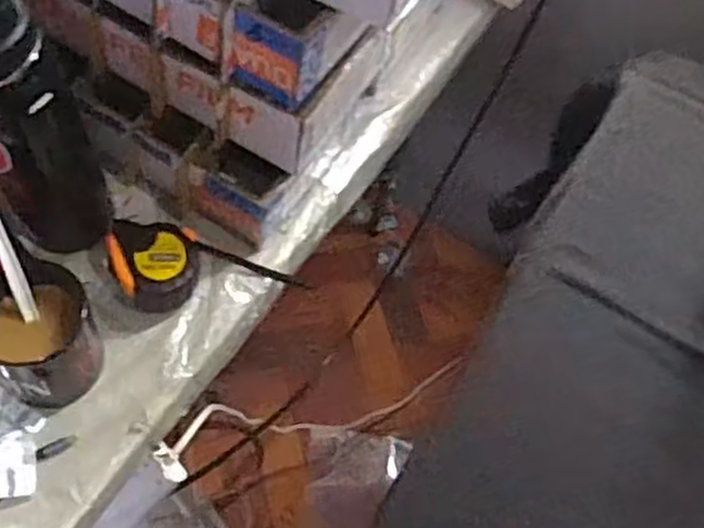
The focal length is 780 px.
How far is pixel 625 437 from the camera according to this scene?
20.17 inches

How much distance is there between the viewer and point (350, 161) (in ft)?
2.469

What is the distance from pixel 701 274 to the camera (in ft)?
1.892

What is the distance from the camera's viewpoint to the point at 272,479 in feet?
4.418

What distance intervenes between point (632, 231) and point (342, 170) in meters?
0.275

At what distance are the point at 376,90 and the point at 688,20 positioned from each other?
0.494 meters

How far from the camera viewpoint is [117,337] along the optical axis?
655 millimetres

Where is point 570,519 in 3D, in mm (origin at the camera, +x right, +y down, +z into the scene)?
(128, 150, 484)

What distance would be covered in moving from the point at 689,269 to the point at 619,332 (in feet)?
0.274

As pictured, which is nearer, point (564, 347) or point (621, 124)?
point (564, 347)

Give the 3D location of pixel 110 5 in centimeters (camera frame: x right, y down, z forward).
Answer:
(-18.9, -20.2, 58.7)

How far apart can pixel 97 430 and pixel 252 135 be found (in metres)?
0.258

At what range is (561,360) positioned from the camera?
0.525m

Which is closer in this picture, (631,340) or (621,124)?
(631,340)

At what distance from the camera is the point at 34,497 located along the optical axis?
0.576 meters

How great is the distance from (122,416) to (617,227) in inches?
15.66

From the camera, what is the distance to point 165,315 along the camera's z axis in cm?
65.8

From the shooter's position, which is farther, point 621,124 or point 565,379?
point 621,124

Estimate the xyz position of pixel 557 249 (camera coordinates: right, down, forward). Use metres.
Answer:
(0.147, -0.012, 0.577)

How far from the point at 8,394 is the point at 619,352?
1.465 feet

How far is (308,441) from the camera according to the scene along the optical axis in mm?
1440
